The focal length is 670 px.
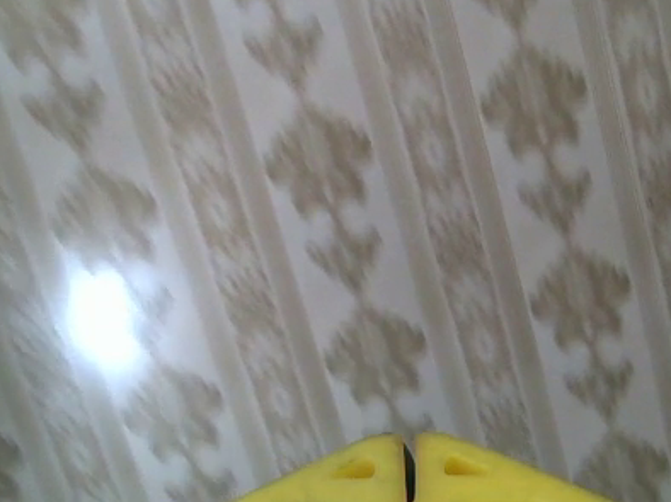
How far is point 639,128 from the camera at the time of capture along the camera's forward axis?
0.406 m

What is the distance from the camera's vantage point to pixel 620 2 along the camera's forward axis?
0.390m

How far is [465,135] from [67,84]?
0.249 meters

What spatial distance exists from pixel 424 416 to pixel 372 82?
0.737 ft

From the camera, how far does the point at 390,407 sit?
0.454 meters

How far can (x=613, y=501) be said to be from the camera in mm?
460

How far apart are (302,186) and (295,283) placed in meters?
0.064

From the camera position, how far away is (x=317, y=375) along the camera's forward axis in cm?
45.1

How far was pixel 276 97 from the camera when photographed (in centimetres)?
41.4

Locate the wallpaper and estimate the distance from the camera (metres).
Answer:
(276, 148), 0.421 metres

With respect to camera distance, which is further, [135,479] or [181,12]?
[135,479]

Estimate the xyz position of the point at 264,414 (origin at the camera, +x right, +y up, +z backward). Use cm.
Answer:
(-4.6, -10.9, -45.9)

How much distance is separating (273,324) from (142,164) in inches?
5.18

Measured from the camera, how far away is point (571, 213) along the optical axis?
42.0 centimetres

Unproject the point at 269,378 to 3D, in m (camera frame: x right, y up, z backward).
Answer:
(-0.043, -0.084, -0.454)

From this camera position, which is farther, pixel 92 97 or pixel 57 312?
pixel 57 312

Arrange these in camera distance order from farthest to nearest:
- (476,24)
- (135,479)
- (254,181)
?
(135,479) → (254,181) → (476,24)

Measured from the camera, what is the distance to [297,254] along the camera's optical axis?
435 mm
